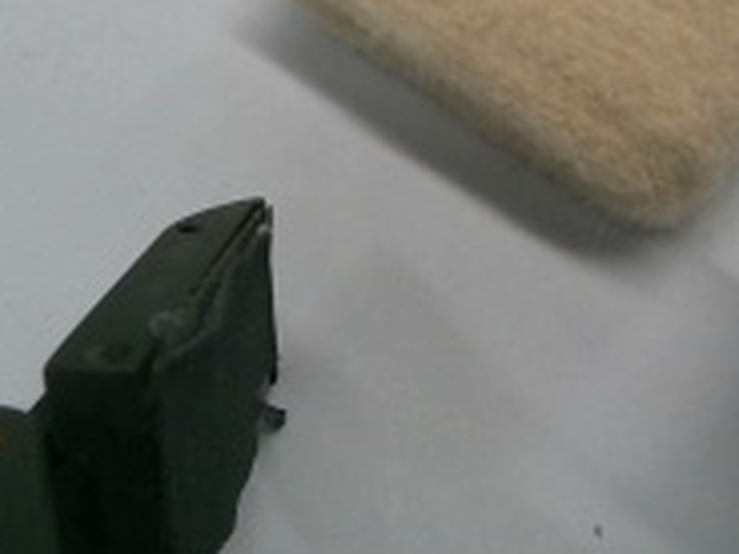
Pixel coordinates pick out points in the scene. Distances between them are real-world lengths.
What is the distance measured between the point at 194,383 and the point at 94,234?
2.30 inches

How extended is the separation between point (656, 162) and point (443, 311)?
0.108 ft

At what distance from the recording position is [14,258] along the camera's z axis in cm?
12.4

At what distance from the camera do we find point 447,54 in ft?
0.367

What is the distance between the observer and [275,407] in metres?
0.109

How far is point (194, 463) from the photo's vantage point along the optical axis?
0.073 metres

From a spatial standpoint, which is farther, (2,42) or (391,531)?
(2,42)

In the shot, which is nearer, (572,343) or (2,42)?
(572,343)

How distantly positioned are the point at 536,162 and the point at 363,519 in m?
0.048

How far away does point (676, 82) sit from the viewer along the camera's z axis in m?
0.104

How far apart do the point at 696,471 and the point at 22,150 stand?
103 millimetres

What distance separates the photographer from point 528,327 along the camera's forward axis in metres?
0.111

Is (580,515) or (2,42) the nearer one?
(580,515)

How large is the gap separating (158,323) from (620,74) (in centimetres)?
6.6

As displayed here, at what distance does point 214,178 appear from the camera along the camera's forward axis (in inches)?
4.99

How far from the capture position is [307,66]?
0.443ft

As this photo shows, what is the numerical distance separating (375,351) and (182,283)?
39mm

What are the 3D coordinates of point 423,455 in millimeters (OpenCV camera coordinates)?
(7, 21, 105)

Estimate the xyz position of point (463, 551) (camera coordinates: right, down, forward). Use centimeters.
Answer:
(1.1, 3.1, 9.9)

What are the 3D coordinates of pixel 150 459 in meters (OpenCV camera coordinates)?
(-0.016, 0.013, 0.067)

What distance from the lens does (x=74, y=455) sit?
0.068 meters
